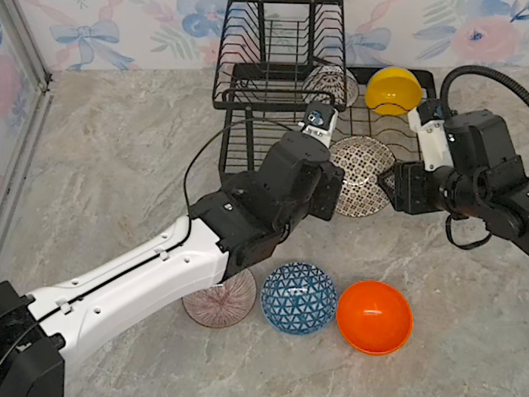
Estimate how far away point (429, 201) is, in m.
0.73
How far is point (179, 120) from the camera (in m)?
1.15
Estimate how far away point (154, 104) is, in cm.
118.3
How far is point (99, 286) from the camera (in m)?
0.48
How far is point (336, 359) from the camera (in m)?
0.85
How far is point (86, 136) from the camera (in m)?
1.13
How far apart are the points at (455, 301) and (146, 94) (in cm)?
72.5
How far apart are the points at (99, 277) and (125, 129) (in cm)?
68.5
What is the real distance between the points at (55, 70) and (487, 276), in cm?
97.1
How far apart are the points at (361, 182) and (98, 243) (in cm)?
47.0
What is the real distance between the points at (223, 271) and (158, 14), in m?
0.72
